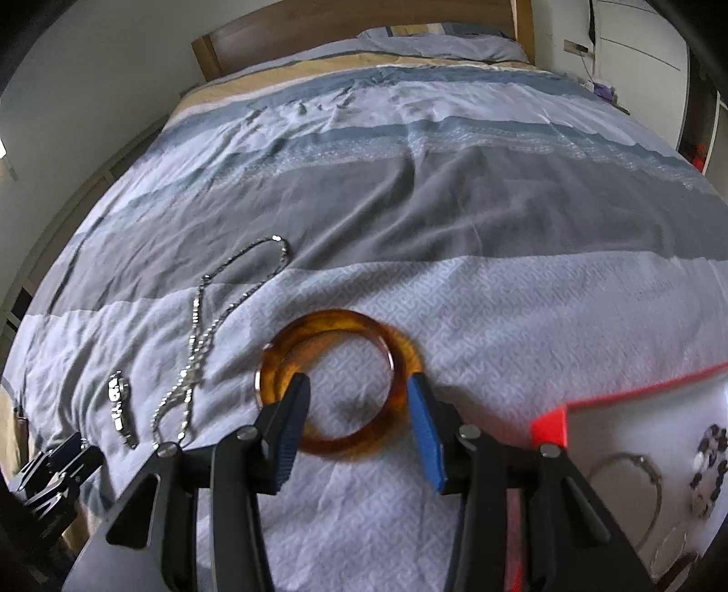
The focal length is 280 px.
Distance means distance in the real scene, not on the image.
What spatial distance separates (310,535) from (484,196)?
0.239 metres

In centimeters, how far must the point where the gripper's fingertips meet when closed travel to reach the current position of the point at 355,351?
1.8

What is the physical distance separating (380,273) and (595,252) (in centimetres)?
15.0

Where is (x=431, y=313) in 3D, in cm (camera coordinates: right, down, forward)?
(3.7, 0.4, 14.2)

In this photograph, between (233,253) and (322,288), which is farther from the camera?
(233,253)

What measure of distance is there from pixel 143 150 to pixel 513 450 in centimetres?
205.6

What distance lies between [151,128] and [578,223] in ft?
7.002

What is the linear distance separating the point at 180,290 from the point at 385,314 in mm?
163

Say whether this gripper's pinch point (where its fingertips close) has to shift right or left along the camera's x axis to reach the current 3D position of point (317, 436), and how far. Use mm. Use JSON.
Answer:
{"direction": "left", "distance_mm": 21}

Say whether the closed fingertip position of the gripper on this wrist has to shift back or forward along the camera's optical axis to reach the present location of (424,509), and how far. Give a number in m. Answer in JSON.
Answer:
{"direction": "back", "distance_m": 0.037}

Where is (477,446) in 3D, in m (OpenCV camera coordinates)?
(0.034, 0.041, 0.069)

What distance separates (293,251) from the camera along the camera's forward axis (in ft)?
0.615

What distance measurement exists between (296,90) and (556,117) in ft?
2.235

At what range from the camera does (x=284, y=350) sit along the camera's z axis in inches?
5.73

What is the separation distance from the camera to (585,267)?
0.438ft

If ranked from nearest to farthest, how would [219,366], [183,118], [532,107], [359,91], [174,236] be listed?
[219,366], [174,236], [532,107], [359,91], [183,118]

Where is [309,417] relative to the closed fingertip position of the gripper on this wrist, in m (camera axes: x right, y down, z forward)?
(-0.025, 0.016, -0.005)

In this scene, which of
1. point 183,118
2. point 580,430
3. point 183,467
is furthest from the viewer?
point 183,118

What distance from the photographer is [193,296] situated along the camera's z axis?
183mm

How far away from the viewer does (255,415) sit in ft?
0.417

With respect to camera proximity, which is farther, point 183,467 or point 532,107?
point 532,107

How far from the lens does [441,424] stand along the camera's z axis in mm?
82

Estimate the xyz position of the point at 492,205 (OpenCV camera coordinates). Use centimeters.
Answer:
(9.7, -7.5, 17.9)

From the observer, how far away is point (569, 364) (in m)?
0.109

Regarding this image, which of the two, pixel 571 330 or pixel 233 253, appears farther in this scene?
pixel 233 253

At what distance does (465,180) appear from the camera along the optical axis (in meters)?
0.202

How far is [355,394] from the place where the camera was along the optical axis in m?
0.128
